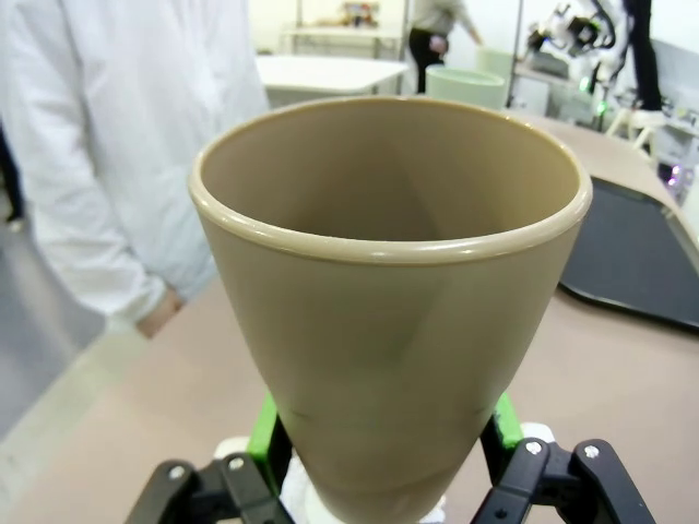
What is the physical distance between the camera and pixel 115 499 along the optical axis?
18.5 cm

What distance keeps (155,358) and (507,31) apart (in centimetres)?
325.0

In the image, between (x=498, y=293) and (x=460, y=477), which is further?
(x=460, y=477)

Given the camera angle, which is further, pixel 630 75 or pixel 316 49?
pixel 316 49

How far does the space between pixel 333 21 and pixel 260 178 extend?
14.781ft

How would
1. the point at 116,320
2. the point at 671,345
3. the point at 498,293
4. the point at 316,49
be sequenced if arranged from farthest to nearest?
the point at 316,49 → the point at 116,320 → the point at 671,345 → the point at 498,293

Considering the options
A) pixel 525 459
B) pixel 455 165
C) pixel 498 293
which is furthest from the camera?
pixel 455 165

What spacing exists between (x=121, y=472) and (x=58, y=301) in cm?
187.0

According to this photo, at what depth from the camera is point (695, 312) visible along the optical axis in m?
0.315

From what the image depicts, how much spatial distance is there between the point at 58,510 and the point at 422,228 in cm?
27.1

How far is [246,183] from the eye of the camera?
3.68 inches

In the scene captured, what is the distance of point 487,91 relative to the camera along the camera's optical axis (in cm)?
37.0

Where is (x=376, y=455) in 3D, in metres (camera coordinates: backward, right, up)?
(-0.088, 0.006, -0.044)

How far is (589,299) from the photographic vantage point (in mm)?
334

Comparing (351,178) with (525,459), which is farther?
(351,178)

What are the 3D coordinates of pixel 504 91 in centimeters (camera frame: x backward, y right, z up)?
(-38.5, 16.6, 19.5)

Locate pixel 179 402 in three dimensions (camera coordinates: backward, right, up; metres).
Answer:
(-0.249, -0.119, -0.092)

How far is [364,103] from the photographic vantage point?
0.103 meters

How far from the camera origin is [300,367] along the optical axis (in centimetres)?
7.1

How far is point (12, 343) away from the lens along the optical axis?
4.328 ft

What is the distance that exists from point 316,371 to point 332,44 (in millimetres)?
3852

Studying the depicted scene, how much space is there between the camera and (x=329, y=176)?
111 millimetres

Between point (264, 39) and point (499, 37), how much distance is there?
2.796 metres
